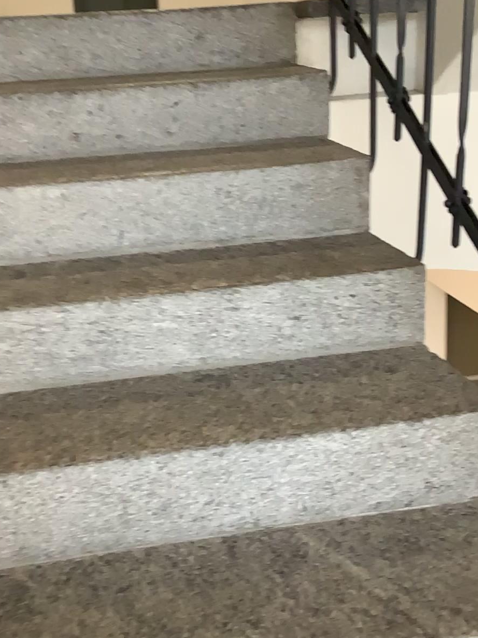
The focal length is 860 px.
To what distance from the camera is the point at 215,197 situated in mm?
1778

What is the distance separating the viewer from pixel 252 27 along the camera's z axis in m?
2.33

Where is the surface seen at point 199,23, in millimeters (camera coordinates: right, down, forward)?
(-108, -814, 2332)

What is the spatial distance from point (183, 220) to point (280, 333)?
36 centimetres

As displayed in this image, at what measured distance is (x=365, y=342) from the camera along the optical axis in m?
1.61

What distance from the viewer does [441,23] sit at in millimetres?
2249

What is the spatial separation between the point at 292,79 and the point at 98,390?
106 centimetres

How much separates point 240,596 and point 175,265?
699 mm

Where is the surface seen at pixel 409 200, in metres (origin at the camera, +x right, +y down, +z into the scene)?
(0.49, -0.34, 2.45)

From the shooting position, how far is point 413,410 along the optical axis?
138 centimetres

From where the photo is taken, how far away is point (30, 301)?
1.50 meters

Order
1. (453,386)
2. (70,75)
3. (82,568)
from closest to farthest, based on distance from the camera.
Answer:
(82,568) < (453,386) < (70,75)

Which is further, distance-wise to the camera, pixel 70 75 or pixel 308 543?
pixel 70 75

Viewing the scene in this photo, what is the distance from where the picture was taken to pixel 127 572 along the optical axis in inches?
49.2

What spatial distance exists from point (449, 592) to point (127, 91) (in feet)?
4.41

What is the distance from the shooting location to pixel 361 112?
2.28 meters

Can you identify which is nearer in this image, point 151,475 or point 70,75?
point 151,475

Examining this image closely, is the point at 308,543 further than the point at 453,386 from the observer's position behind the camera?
No

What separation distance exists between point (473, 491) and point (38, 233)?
38.0 inches

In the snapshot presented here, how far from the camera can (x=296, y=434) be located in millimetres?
1318

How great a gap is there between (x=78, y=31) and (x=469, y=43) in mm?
1014

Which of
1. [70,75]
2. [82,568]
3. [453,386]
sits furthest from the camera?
[70,75]

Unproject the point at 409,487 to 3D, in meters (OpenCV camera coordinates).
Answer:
(0.27, 0.27, 1.37)
